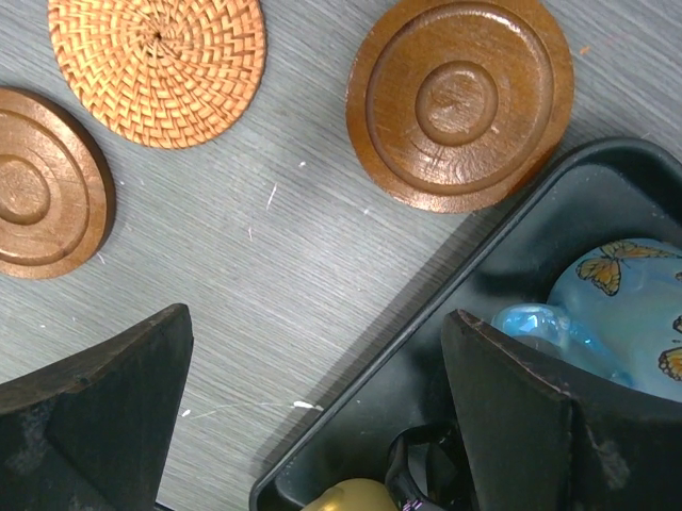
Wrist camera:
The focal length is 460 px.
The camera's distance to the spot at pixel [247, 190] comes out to 257 millimeters.
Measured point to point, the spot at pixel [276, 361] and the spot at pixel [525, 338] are 152 millimeters apart.
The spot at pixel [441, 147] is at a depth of 237 millimeters.
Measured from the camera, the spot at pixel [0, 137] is 240 millimeters away.
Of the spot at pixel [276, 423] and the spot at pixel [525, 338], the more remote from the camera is the spot at pixel [276, 423].
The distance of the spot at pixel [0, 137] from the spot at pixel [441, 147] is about 235 millimeters.
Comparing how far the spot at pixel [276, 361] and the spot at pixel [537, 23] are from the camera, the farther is the spot at pixel [276, 361].
